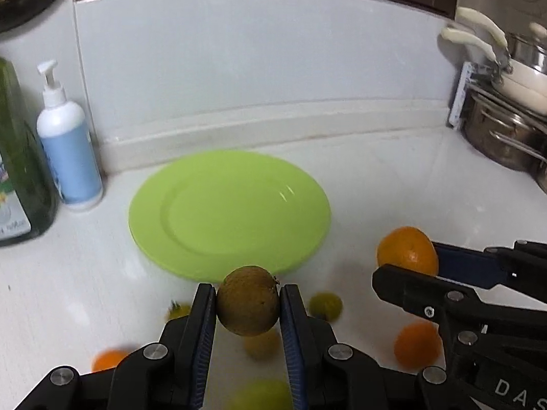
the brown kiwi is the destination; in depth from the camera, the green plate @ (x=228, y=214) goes closer
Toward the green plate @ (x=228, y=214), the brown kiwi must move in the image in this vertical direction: up.
